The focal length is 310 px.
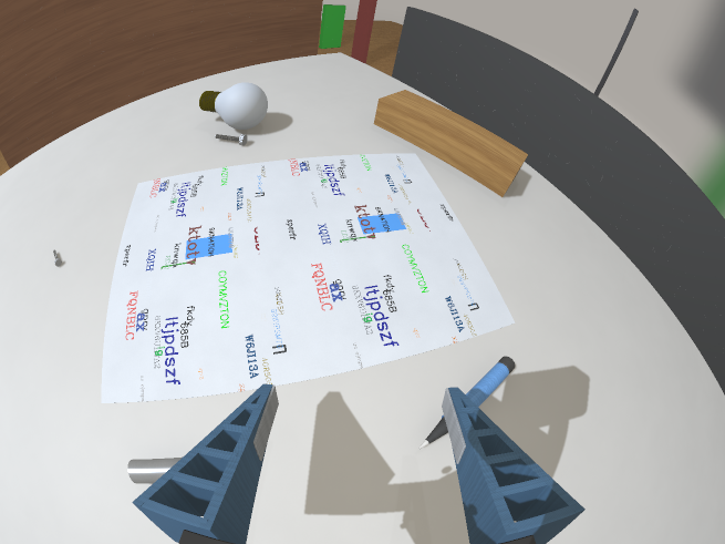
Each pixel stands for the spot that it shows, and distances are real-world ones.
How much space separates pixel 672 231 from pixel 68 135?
3.234ft

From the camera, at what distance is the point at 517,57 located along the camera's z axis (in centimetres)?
41.4

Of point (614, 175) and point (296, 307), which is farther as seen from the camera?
point (614, 175)

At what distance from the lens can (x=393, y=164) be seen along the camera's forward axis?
0.988ft

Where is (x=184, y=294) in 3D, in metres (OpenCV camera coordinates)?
(-0.123, 0.016, 0.187)

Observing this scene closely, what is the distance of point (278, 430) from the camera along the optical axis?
0.497ft

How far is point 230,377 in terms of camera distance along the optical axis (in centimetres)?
16.3

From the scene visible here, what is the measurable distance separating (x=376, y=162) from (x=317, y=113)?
0.396 ft

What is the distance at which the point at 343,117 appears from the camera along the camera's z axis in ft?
1.135

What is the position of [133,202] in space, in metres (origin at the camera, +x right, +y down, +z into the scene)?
(-0.214, -0.063, 0.226)

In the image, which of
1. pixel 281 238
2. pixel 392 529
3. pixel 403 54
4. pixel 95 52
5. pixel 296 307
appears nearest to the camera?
pixel 392 529

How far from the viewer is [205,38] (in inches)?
16.12

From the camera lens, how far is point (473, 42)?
0.462m

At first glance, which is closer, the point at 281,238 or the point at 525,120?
the point at 281,238

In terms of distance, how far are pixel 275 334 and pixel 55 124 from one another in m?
0.603

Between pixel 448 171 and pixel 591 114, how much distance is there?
1.099 ft

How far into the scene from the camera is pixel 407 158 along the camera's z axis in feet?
1.021
